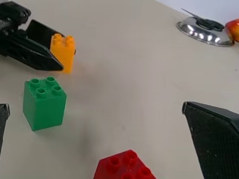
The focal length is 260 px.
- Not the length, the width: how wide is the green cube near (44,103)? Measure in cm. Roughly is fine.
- 4 cm or so.
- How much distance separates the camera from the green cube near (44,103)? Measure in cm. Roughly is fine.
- That's 23 cm.
